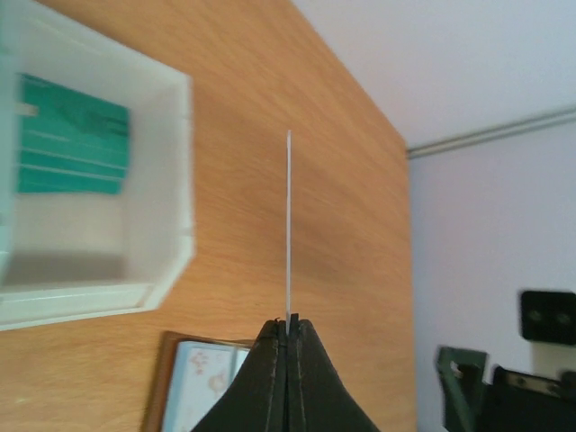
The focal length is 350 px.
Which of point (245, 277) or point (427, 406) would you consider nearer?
point (245, 277)

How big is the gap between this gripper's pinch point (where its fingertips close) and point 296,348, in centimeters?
2.2

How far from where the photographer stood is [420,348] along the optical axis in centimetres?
79.4

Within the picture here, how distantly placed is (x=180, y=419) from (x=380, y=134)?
0.684m

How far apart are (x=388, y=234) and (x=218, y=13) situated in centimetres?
52.6

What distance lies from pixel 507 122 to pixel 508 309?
16.94 inches

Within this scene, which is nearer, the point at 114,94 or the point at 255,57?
the point at 114,94

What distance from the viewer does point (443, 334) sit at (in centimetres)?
77.8

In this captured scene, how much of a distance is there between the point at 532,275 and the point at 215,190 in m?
0.689

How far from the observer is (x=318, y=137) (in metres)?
0.576

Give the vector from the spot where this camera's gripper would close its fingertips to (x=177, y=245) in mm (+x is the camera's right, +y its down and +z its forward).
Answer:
(-77, -11, 155)

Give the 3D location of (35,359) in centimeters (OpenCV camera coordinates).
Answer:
(-16.8, 9.8, 23.5)

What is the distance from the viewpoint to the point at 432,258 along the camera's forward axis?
0.845 metres

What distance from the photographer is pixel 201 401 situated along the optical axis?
0.317m

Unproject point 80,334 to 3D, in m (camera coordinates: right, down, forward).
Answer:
(-0.151, 0.089, 0.258)

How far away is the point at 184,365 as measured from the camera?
309mm

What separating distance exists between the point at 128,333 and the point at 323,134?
16.85 inches

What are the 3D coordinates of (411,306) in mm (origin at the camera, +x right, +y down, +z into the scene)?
(287, 211, 796)

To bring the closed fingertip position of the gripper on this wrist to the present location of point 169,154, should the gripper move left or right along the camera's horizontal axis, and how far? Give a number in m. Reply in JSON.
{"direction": "left", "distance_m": 0.088}

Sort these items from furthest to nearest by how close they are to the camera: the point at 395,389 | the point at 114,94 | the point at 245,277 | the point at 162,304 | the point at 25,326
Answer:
the point at 395,389 → the point at 245,277 → the point at 162,304 → the point at 114,94 → the point at 25,326

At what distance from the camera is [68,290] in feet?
0.711

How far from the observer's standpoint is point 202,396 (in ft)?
1.049

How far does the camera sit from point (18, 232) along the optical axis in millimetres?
236

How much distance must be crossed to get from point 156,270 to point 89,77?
0.148 metres

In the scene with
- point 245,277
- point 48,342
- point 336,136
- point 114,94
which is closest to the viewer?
point 48,342

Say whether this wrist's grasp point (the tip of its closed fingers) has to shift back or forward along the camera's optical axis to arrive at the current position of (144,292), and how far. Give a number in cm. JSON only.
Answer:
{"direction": "forward", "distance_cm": 16.2}

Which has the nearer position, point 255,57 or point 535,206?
point 255,57
